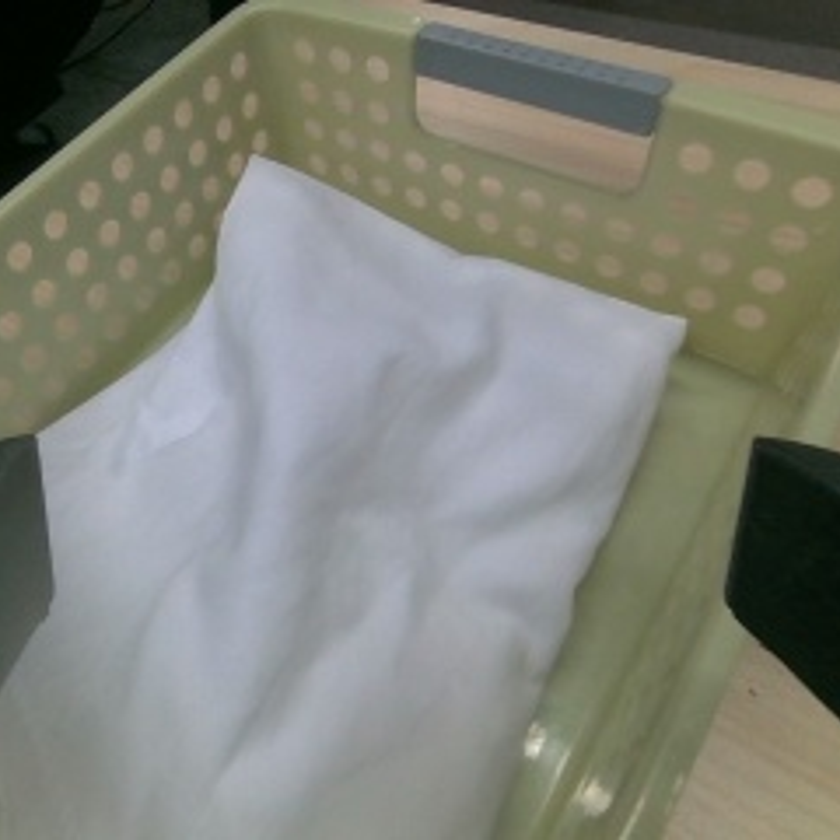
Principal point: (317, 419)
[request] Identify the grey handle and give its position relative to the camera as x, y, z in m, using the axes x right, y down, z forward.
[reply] (0.065, -0.101, 0.222)
